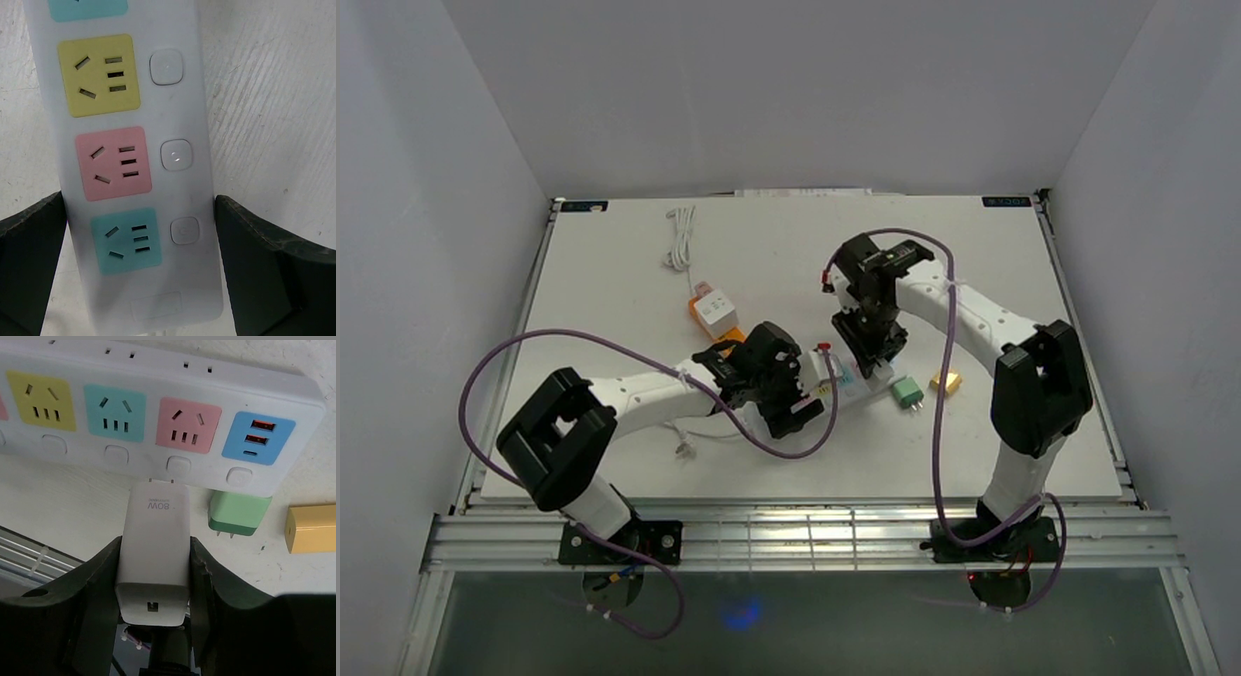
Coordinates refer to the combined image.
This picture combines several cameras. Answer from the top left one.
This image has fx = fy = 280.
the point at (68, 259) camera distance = 18cm.
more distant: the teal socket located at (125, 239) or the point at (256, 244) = The teal socket located at (125, 239).
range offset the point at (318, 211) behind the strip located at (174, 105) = 5cm.
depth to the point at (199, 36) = 13cm.
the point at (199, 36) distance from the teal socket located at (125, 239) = 11cm.
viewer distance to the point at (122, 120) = 13cm.
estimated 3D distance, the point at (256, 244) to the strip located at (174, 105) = 7cm.
